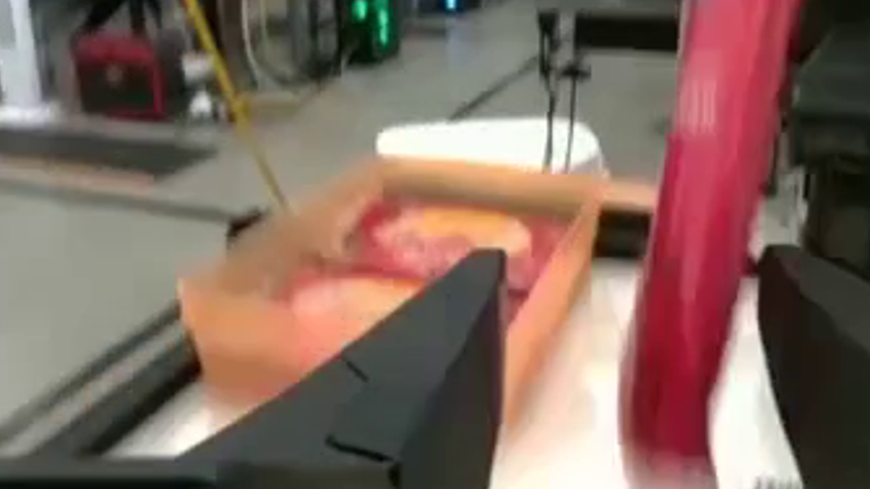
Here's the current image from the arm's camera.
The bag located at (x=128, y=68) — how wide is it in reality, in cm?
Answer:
49.0 cm.
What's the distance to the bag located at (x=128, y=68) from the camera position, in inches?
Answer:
151.3 in.
